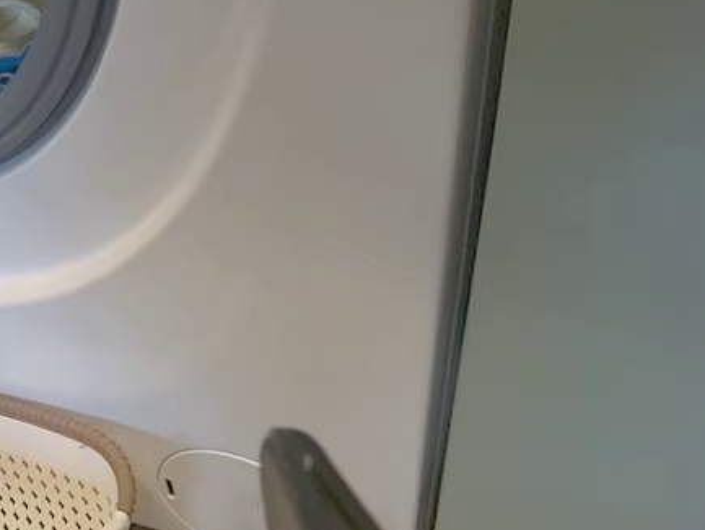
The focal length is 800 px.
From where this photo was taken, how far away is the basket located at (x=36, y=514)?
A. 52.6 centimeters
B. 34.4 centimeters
A.
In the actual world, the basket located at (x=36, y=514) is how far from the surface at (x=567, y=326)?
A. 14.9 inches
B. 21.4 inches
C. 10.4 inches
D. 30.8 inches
A.
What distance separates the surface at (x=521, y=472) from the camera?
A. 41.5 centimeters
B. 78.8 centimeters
A.
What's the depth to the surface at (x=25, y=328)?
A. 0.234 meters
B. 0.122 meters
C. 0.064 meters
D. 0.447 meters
D.
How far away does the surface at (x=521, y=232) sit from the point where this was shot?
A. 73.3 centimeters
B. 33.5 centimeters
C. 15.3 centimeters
B.
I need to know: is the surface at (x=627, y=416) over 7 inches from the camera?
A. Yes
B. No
A.
